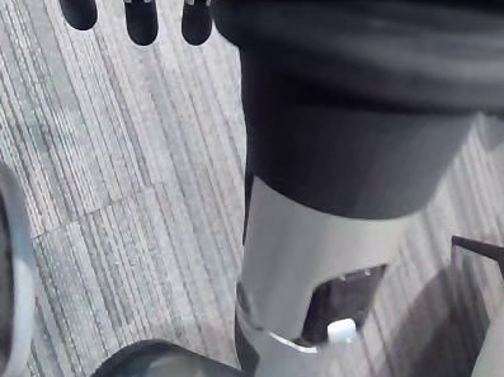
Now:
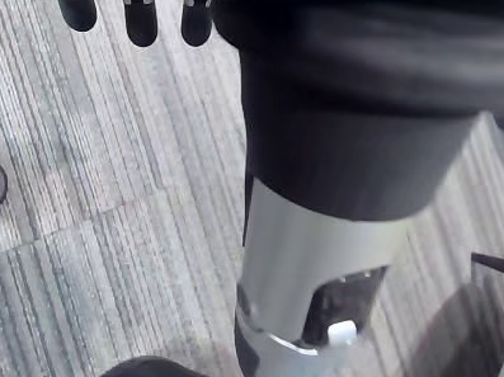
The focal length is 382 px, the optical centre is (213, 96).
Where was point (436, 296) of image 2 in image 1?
[417, 279]
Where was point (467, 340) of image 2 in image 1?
[446, 321]
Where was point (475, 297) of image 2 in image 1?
[454, 279]
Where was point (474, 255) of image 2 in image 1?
[454, 239]
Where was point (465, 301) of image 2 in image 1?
[445, 283]
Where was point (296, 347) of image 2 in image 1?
on the gripper
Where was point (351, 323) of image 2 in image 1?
on the gripper
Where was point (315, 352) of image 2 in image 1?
on the gripper
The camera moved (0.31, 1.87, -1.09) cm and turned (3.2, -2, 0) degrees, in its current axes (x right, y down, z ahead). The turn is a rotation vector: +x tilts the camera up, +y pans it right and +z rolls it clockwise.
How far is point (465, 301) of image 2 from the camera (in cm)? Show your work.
Same point in image 1: (445, 283)
Lens distortion: small
Corrected for the turn = (445, 283) rotated by (-3.2, 2, 0) degrees = (471, 315)
Disparity in y = 315 - 301 = 14 px
Pixels from centre = 315 - 96 = 219 px
Depth = (focal length * move down - pixels from centre * move ahead) / disparity = (382 * 1.87 - 219 * (-1.09)) / 14 = (714.34 - (-238.71)) / 14 = 953.05 / 14 = 68.1 cm
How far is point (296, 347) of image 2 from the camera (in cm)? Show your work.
Same point in image 1: it moves with the camera, so can't triangulate
Estimated depth ~ 8.2 cm
